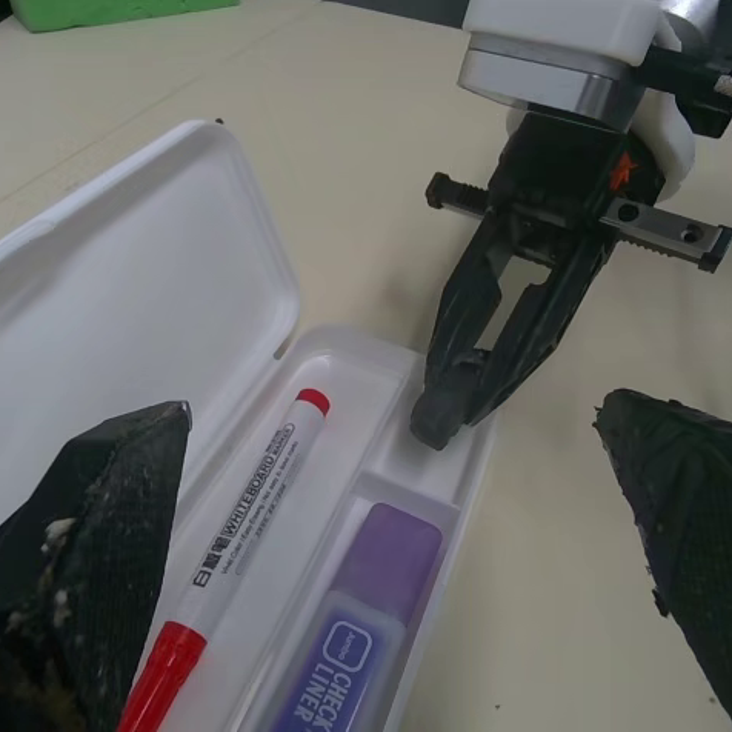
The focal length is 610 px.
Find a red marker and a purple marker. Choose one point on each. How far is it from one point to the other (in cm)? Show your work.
Red marker: pixel (183, 638), depth ≈ 17.0 cm
Purple marker: pixel (334, 689), depth ≈ 16.5 cm
Offset in the image plane ≈ 4.4 cm
Depth offset = 17.0 - 16.5 = 0.5 cm
Straight-line distance = √(offset in the image plane² + depth offset²) = √(4.4² + 0.5²) = 4.4 cm
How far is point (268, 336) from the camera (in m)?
0.24
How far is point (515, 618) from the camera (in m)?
0.19
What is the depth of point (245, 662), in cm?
17.6
